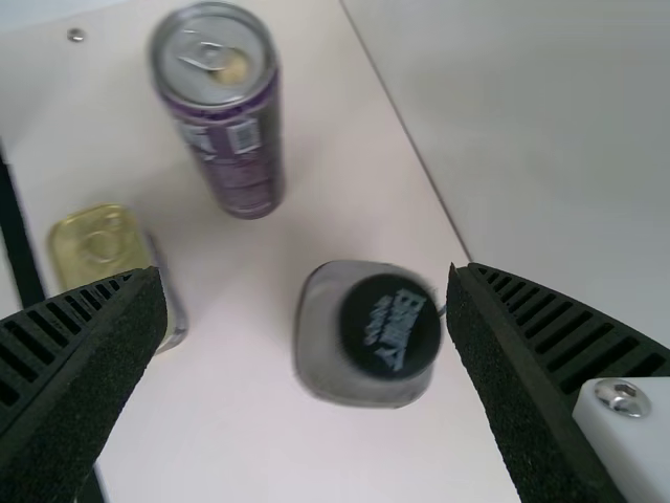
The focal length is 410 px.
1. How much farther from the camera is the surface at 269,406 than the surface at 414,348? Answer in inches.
5.8 inches.
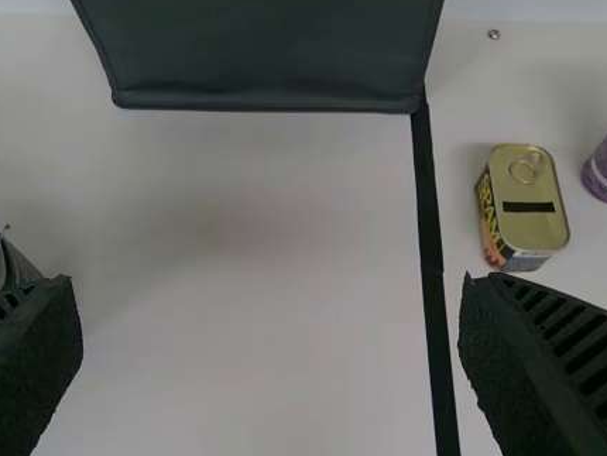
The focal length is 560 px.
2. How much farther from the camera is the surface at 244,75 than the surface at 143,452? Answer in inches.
4.5 inches.
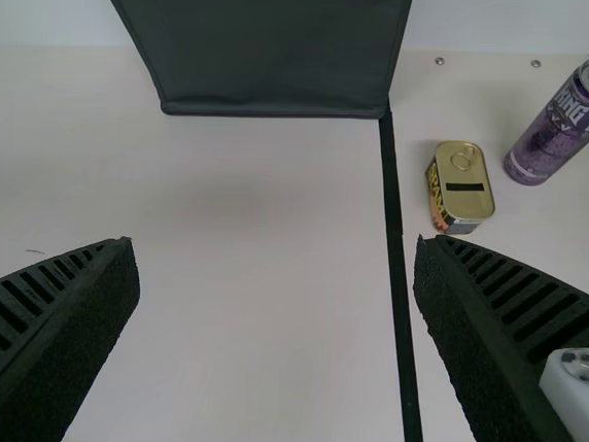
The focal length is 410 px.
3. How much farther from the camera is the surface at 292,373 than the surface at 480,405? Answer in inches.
13.0 inches.
